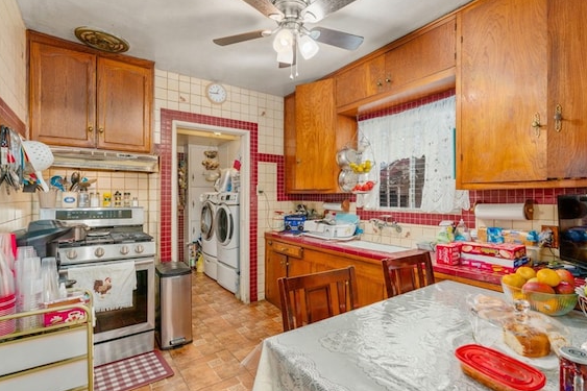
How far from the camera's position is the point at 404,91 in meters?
2.33

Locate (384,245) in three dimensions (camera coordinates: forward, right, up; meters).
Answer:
(2.82, 0.85, -0.47)

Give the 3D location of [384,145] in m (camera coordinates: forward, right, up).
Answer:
(2.92, 0.89, 0.49)

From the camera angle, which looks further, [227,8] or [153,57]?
[153,57]

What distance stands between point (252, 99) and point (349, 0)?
225 cm

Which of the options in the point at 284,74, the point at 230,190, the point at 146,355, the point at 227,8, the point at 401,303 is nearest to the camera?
the point at 401,303

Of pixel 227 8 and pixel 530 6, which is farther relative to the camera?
pixel 227 8

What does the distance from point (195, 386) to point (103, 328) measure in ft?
2.87

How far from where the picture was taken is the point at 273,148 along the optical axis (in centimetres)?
377

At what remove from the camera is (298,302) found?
49.5 inches

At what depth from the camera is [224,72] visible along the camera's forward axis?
10.1 ft

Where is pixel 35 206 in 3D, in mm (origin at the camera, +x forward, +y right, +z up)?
(2530, -2059, -90)

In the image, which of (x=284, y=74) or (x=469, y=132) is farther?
(x=284, y=74)

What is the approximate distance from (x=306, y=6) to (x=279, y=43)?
0.86ft

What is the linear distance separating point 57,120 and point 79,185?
0.55m

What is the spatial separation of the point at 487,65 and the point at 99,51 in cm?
298

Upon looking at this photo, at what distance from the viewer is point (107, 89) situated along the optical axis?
2676 mm

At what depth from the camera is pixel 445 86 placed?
7.38 ft

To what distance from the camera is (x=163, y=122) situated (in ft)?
10.1

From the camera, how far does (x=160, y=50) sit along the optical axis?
2643 mm

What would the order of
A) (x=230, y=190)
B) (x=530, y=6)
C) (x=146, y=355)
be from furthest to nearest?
1. (x=230, y=190)
2. (x=146, y=355)
3. (x=530, y=6)

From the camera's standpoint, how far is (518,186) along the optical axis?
1.71m

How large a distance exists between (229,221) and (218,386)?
1.98 m
